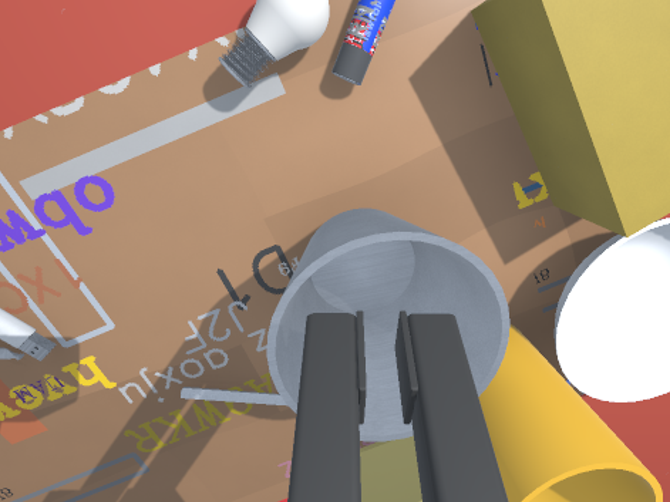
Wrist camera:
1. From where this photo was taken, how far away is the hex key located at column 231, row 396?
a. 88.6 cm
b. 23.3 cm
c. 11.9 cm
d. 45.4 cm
b
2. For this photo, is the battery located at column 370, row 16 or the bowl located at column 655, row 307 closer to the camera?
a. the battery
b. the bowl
a
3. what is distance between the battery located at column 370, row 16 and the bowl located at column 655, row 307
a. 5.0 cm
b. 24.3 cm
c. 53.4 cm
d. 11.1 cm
b
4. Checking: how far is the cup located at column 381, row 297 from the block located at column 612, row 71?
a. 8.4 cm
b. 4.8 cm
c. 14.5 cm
c
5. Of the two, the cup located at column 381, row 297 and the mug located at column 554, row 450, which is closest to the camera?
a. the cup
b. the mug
b
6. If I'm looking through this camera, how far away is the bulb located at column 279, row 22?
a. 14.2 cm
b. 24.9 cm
a
